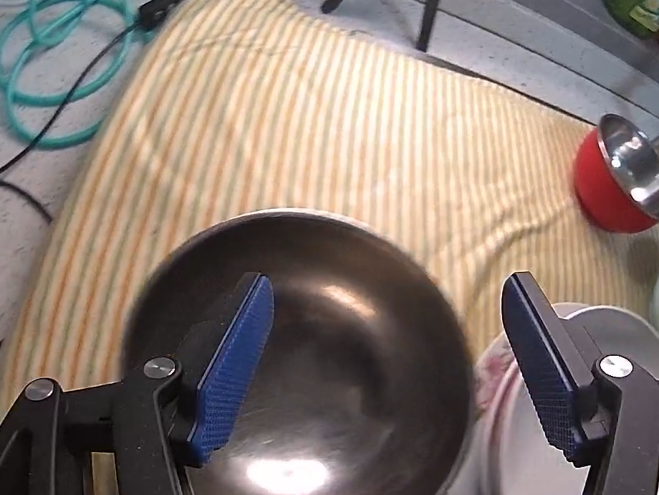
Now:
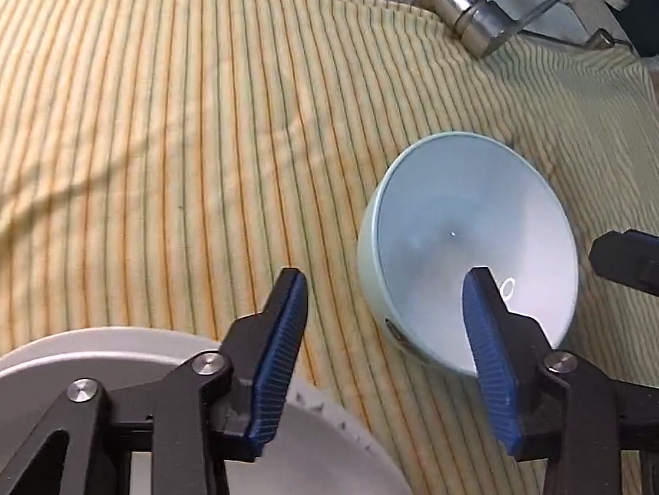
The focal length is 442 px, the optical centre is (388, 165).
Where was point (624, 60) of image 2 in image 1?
out of view
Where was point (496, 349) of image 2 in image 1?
on the gripper
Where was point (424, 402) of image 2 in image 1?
out of view
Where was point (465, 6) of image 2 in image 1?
out of view
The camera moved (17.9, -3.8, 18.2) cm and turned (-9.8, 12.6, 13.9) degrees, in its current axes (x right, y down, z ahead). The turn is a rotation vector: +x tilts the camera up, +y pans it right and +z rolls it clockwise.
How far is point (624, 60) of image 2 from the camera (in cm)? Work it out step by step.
In image 1: out of view, so can't triangulate
Estimated depth ≈ 46.8 cm
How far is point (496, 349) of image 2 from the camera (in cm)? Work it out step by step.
In image 1: it moves with the camera, so can't triangulate
Estimated depth ≈ 8.3 cm
